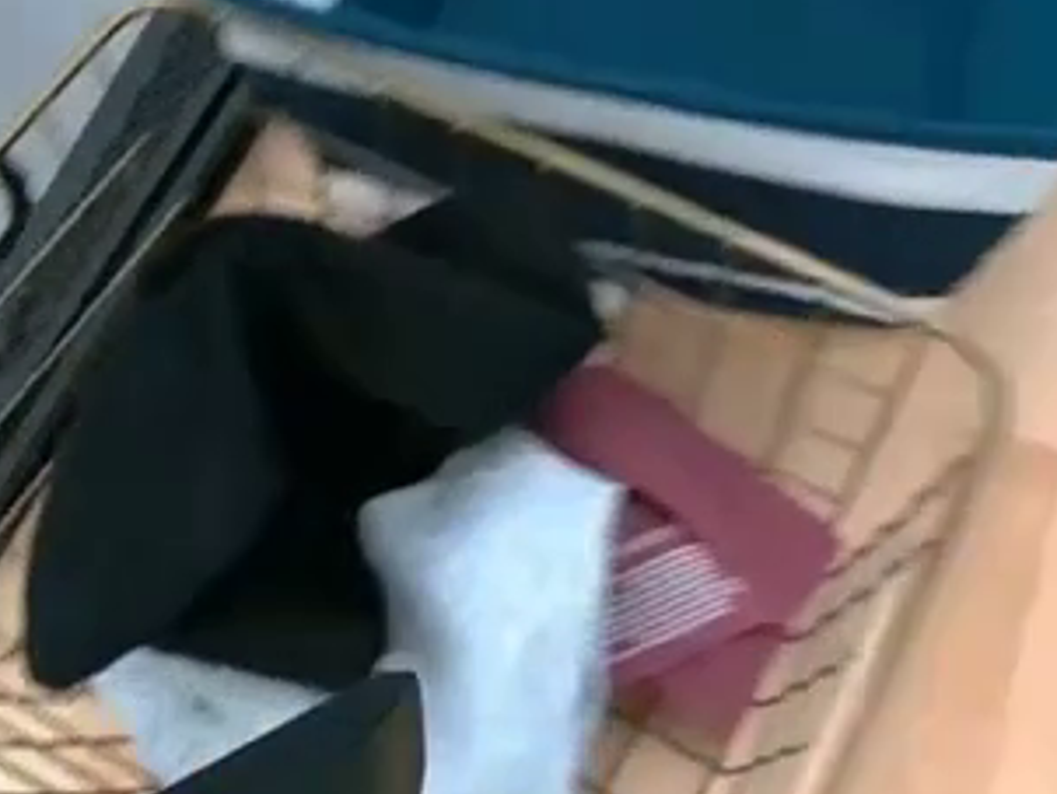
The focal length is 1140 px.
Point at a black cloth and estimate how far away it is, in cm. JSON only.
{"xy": [316, 355], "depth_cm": 29.6}
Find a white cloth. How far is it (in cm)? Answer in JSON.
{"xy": [488, 536], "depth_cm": 30.1}
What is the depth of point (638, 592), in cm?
32.7
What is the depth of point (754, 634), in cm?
33.1
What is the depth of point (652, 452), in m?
0.334
